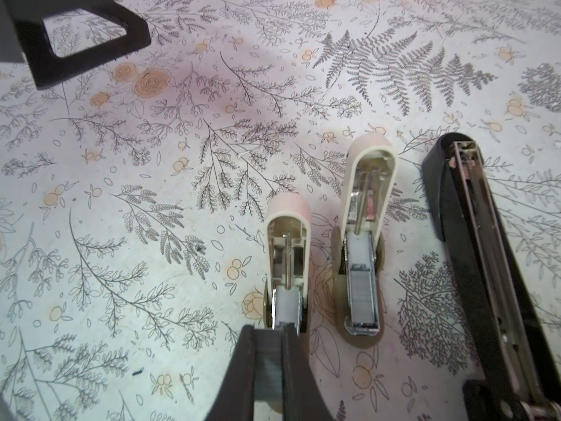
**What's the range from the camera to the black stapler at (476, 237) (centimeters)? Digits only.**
13.9

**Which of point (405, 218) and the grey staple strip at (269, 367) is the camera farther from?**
point (405, 218)

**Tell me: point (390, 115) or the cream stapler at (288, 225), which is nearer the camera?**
cream stapler at (288, 225)

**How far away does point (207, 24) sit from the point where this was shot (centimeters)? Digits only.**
26.6

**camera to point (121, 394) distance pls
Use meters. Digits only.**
0.144

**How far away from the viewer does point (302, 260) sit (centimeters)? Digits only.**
12.5

